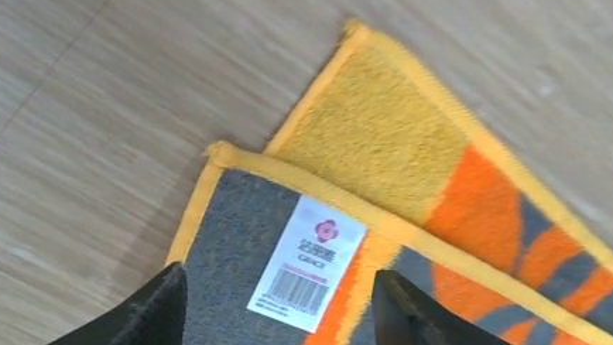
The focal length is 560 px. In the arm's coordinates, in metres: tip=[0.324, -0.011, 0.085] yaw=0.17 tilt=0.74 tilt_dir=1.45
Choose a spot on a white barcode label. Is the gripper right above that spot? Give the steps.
White barcode label: pixel (318, 242)
Where the gripper would land: (243, 234)
Gap right in the image ~ 0.030 m
Gap up in the image ~ -0.005 m
Image right, in the arm's axes = (cos(yaw), sin(yaw)) = (cos(0.17), sin(0.17)) = (0.986, 0.169)
Image up, in the arm's axes = (-sin(yaw), cos(yaw)) = (-0.169, 0.986)
Move = gap right * image right + gap up * image up = 0.030 * (0.986, 0.169) + (-0.005) * (-0.169, 0.986) = (0.030, 0.000) m
New position = tip + move = (0.324, -0.011) + (0.030, 0.000) = (0.354, -0.011) m
Length of the move = sqrt(0.030**2 + 0.000**2) = 0.030 m
Lined up (within 0.02 m)? 0.030 >= 0.02, so no
